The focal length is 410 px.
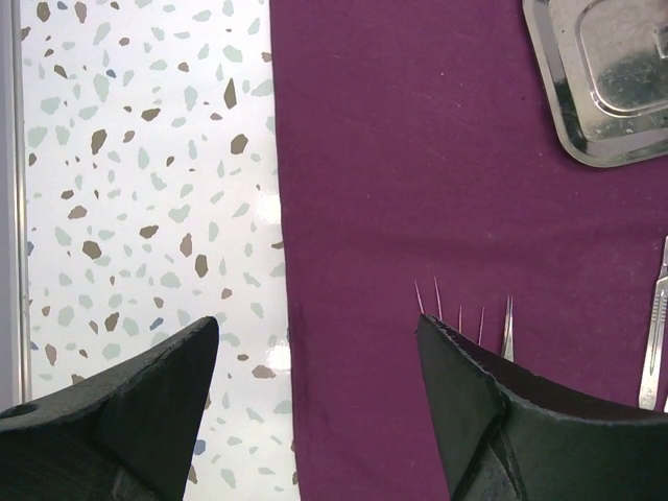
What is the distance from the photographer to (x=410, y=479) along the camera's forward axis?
332 mm

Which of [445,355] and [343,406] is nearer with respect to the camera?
[445,355]

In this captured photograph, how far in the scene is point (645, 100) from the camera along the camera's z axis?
0.302m

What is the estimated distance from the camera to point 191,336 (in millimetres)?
120

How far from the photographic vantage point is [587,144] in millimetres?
306

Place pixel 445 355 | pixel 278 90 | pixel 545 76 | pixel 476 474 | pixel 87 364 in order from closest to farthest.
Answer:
1. pixel 476 474
2. pixel 445 355
3. pixel 545 76
4. pixel 278 90
5. pixel 87 364

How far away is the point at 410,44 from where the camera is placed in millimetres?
330

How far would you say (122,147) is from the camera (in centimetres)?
37.4

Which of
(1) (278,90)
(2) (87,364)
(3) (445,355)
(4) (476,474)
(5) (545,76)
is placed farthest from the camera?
(2) (87,364)

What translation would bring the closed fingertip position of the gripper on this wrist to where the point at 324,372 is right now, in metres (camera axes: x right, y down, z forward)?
(-0.006, 0.075, 0.195)

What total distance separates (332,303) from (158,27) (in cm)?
29.6

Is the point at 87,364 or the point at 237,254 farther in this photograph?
the point at 87,364

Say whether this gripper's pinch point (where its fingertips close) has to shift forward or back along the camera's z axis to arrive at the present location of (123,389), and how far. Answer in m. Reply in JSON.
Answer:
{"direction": "back", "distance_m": 0.066}

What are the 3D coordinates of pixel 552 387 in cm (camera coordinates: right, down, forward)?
(4.3, 2.7, 8.3)

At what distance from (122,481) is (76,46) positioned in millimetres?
438

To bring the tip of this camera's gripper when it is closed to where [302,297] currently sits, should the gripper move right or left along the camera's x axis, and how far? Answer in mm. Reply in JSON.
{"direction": "left", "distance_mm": 25}

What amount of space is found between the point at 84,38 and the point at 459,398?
0.458m

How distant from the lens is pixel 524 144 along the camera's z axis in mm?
316

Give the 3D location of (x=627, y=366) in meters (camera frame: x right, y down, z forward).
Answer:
(0.218, 0.086, 0.306)

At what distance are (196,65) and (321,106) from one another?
12.3 cm

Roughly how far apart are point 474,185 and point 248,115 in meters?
0.200

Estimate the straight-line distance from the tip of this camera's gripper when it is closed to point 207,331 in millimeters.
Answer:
39

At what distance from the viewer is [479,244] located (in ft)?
1.057

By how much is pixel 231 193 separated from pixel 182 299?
10.5cm

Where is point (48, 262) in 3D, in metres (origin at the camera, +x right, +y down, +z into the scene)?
(-0.282, 0.008, 0.388)

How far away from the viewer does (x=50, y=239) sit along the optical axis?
38.7cm

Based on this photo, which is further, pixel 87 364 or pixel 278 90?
pixel 87 364
